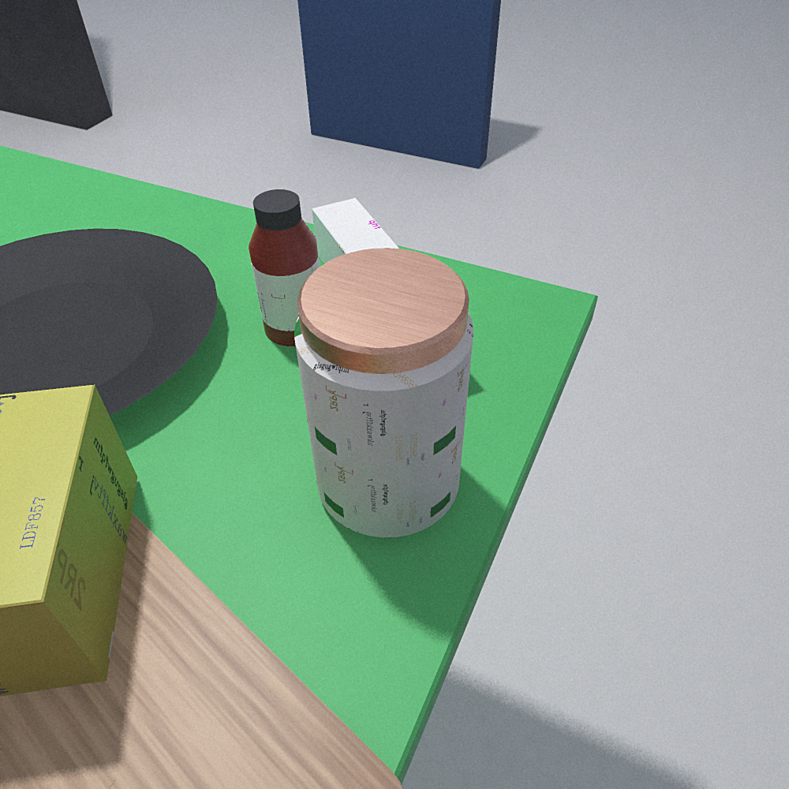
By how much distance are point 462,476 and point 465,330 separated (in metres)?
0.13

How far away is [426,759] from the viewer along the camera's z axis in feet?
2.90

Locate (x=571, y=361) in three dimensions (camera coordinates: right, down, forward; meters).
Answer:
(0.129, -0.024, 0.486)

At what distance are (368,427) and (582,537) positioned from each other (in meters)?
0.91

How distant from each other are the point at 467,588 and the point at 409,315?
15.4 centimetres

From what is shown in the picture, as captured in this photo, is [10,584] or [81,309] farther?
[81,309]

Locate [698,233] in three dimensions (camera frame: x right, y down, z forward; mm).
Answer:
(804, -427, 1767)

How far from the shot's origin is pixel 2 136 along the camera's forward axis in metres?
2.22

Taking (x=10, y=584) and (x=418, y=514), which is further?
(x=418, y=514)

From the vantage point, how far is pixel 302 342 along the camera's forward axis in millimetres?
307

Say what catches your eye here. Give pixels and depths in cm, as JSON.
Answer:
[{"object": "bottle", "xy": [281, 261], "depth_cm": 44.0}]

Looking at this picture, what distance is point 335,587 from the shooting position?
356 millimetres

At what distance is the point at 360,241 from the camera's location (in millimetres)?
509

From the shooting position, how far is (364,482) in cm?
33.7

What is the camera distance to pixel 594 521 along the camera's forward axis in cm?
114.2

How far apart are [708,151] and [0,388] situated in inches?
86.30

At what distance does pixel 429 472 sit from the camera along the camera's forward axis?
33.9 cm

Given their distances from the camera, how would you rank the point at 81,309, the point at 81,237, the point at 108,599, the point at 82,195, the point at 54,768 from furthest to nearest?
the point at 82,195 → the point at 81,237 → the point at 81,309 → the point at 108,599 → the point at 54,768
